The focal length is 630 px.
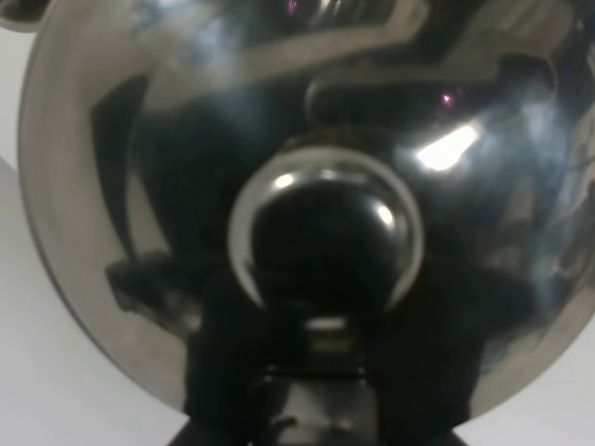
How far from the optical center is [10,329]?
18.55 inches

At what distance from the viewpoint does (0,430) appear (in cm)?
47.3

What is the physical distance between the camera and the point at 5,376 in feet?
1.548

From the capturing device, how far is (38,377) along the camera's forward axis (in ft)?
1.571

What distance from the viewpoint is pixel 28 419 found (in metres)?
0.477

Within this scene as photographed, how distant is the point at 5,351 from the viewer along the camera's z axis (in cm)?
47.2

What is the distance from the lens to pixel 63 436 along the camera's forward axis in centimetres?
48.1
